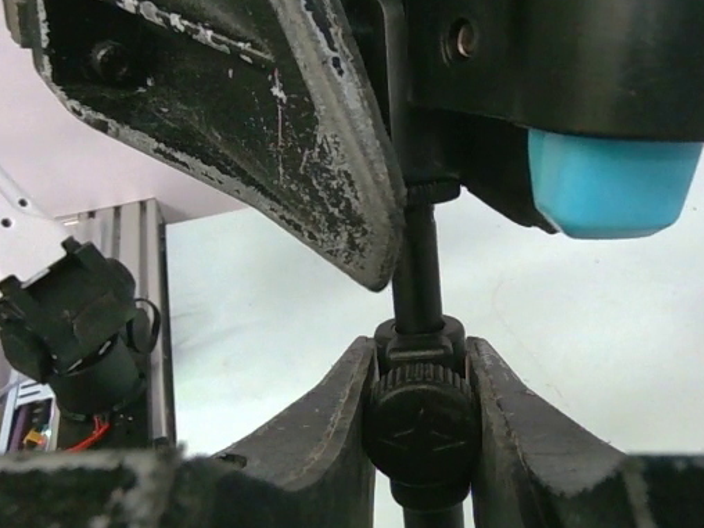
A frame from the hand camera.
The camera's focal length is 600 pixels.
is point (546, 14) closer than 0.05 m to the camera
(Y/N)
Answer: N.
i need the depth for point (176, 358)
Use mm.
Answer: Approx. 564 mm.
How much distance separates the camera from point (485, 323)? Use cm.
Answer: Approx. 55.6 cm.
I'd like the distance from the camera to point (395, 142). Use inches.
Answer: Approx. 4.1 in.
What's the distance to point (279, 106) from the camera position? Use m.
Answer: Approx. 0.091 m.
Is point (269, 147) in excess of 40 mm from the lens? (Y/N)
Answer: Y.
